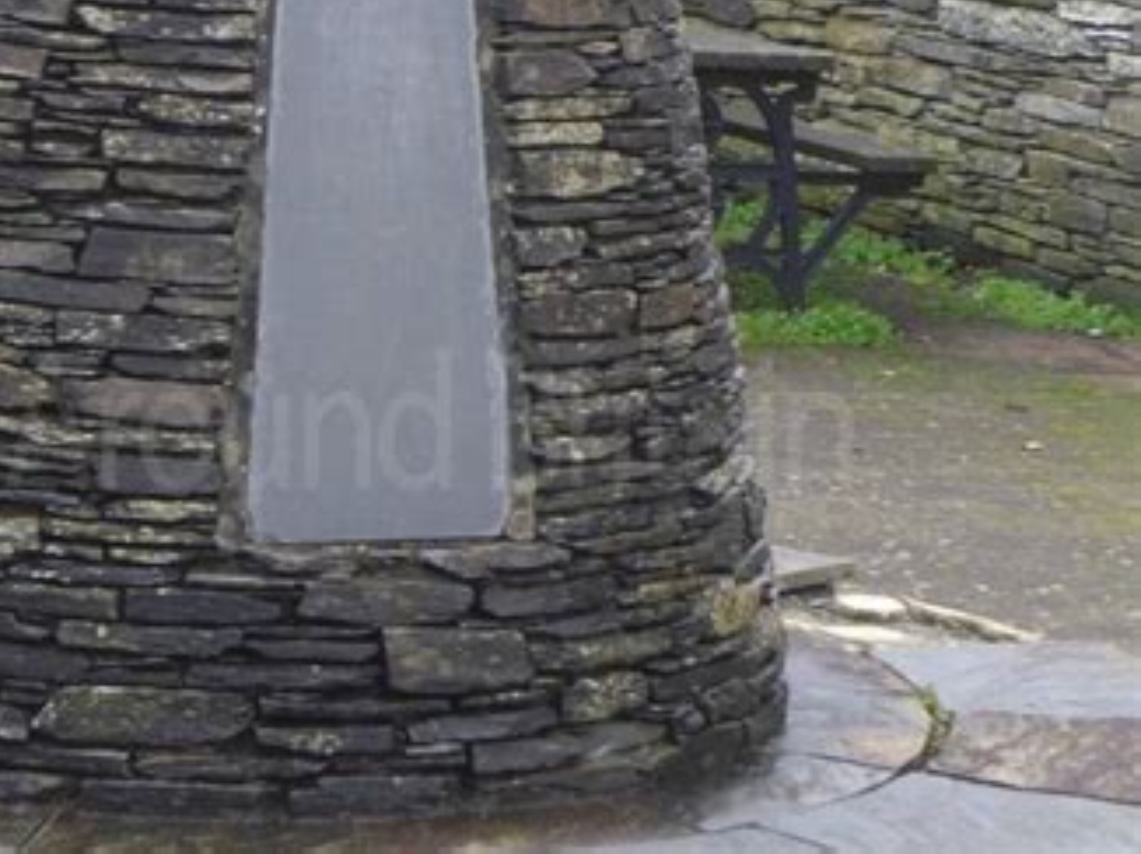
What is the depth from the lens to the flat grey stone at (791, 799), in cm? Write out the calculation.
Edges: (696, 844), (894, 772)
Real size parallel to the image plane ≈ 32.1 cm
Size in the image = sqrt((894 - 696)^2 + (844 - 772)^2) = 211 px
Focal length ≈ 3530 px
Distance = focal length * real size / size in the image = 3530 * 32.1 / 211 = 537.0 cm
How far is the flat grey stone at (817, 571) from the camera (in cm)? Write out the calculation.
Edges: (772, 557), (852, 571)
Real size parallel to the image plane ≈ 16.1 cm
Size in the image = sqrt((852 - 772)^2 + (571 - 557)^2) = 81 px
Distance = focal length * real size / size in the image = 3530 * 16.1 / 81 = 701.6 cm
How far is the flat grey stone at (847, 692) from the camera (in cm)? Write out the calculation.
Edges: (789, 694), (932, 719)
Real size parallel to the image plane ≈ 23.9 cm
Size in the image = sqrt((932 - 789)^2 + (719 - 694)^2) = 145 px
Distance = focal length * real size / size in the image = 3530 * 23.9 / 145 = 581.8 cm
